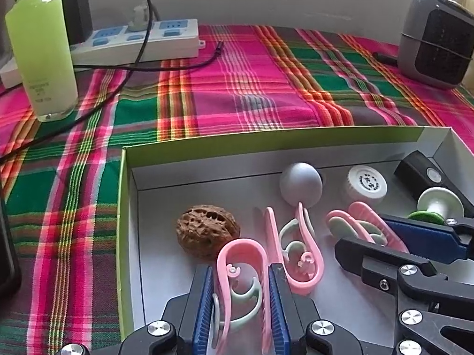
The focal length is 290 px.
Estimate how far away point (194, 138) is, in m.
0.145
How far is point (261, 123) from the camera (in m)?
0.217
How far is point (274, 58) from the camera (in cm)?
30.2
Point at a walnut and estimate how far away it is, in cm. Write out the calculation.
Location: (208, 230)
Opposite edges: (184, 251), (225, 210)
Size in the image = √((225 − 184)² + (251 − 210)²) = 58 px
Physical size ≈ 2.7 cm
Distance = focal length × physical size ÷ size in the image = 290 × 2.7 ÷ 58 = 13.5 cm
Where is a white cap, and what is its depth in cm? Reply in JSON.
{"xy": [367, 183], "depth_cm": 15.8}
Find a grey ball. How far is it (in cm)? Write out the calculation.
Location: (301, 183)
Opposite edges: (279, 185), (322, 185)
Size in the image = 322 − 279 = 43 px
Physical size ≈ 2.4 cm
Distance = focal length × physical size ÷ size in the image = 290 × 2.4 ÷ 43 = 16.2 cm
